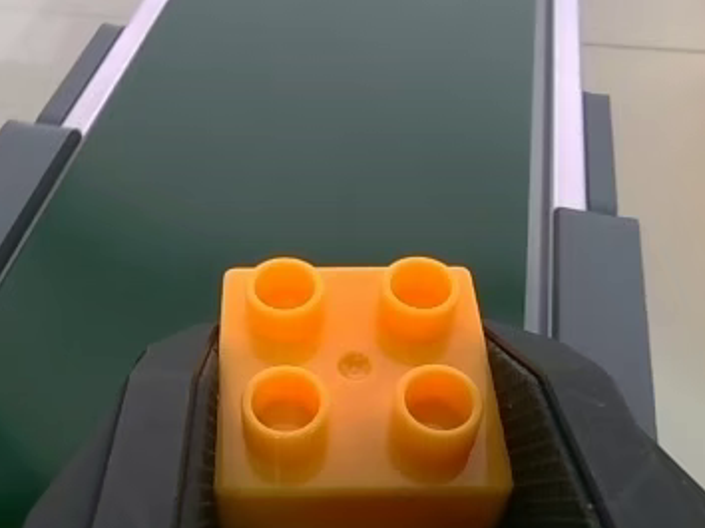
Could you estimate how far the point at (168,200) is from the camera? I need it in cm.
Somewhere near 13.1 cm.

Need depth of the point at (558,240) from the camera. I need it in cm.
13.1 cm, roughly.

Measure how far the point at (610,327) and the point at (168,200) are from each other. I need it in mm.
Looks like 72 mm.

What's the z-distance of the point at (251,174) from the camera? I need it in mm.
137 mm from the camera.

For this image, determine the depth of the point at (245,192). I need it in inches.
It's 5.3 in away.

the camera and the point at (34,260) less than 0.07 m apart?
No.

